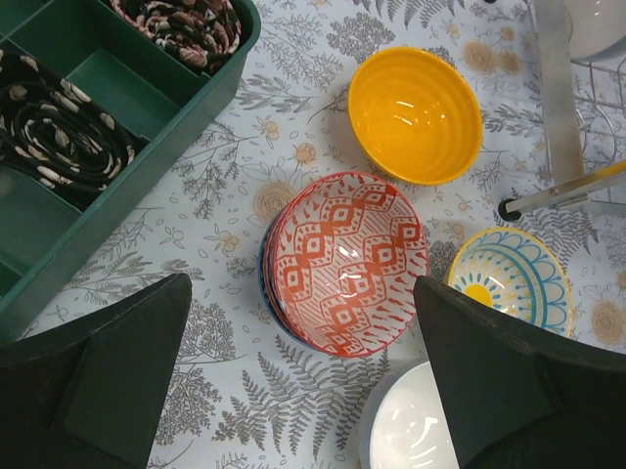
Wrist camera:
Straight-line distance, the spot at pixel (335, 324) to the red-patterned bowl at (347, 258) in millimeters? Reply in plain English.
The distance is about 52 mm.
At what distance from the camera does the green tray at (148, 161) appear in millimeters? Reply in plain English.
I'd say 239 mm.
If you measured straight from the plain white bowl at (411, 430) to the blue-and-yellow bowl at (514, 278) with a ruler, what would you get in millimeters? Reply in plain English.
Roughly 165 mm.
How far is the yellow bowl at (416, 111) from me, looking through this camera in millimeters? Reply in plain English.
That's 359 mm.
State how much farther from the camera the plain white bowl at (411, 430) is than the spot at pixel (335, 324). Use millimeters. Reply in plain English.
The gap is 53 mm.
